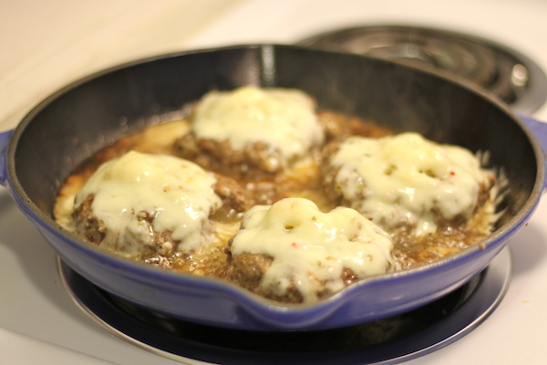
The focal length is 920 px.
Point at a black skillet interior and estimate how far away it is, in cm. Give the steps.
Location: (263, 67)
Endpoints: (25, 118), (503, 110)
Span in the image = √((503 - 25)² + (118 - 110)²) = 478 px
True span ≈ 28.6 cm
Distance from the camera = focal length × true span / span in the image = 920 × 28.6 / 478 = 55.0 cm
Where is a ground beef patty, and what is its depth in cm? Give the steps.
Location: (411, 181)
Endpoints: (320, 172), (490, 195)
Span in the image = √((490 - 320)² + (195 - 172)²) = 172 px
True span ≈ 8.6 cm
Distance from the camera = focal length × true span / span in the image = 920 × 8.6 / 172 = 46.0 cm
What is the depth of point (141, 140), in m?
0.549
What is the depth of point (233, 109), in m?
0.527
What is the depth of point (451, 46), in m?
0.651
